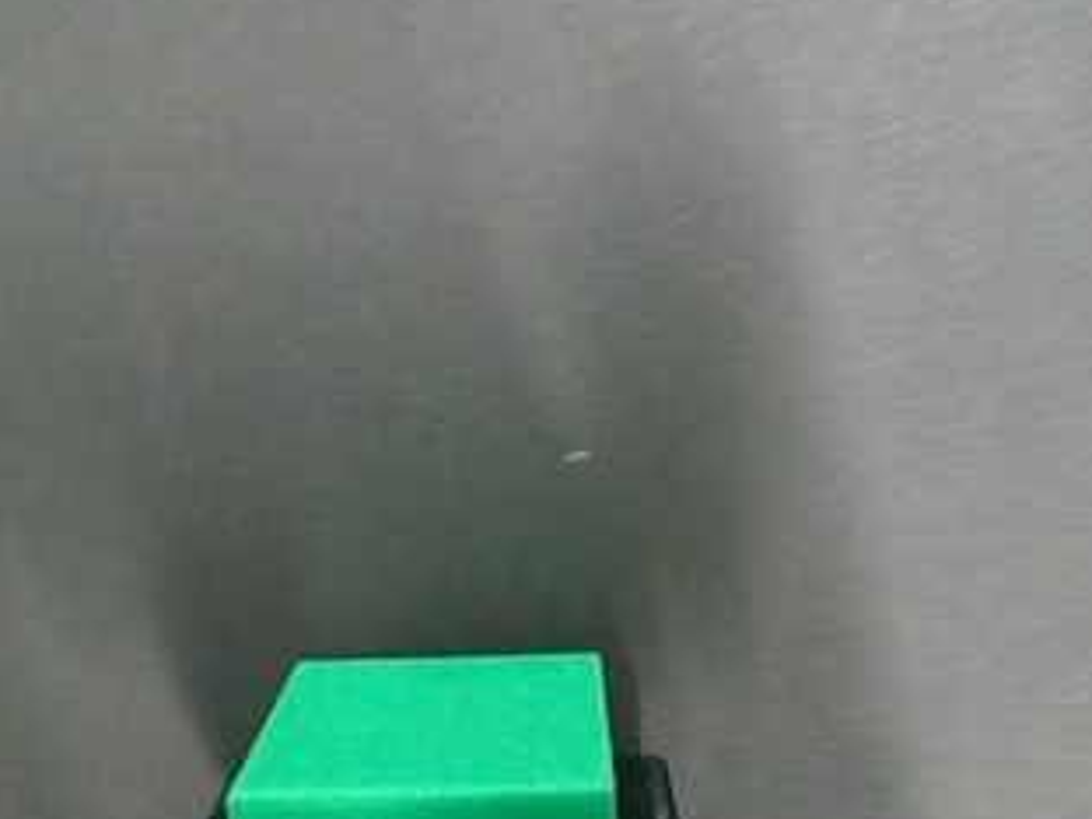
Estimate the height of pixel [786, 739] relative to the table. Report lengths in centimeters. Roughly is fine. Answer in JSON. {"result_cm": 0}
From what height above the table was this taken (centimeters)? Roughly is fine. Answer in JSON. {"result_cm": 15}
